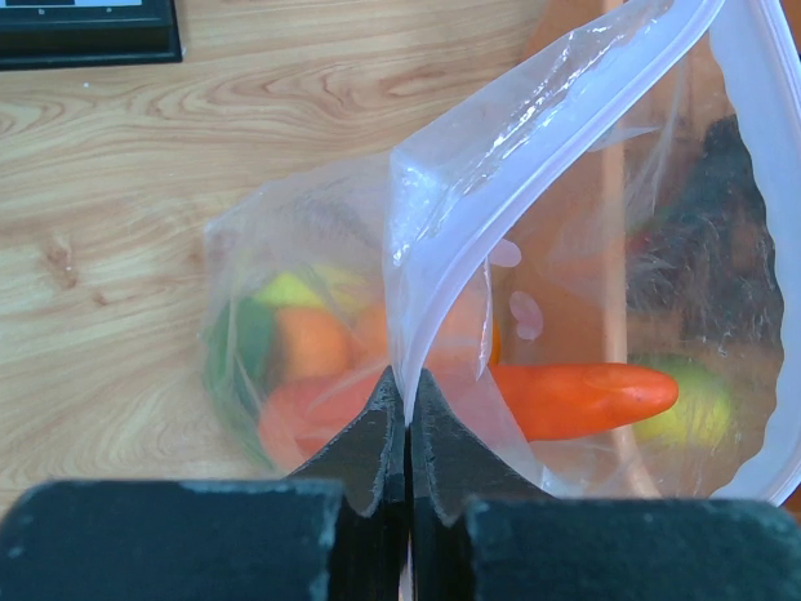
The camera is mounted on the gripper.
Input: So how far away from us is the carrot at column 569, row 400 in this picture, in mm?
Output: approximately 172 mm
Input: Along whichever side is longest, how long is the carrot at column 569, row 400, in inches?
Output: approximately 2.0 in
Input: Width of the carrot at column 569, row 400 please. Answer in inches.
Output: approximately 0.8 in
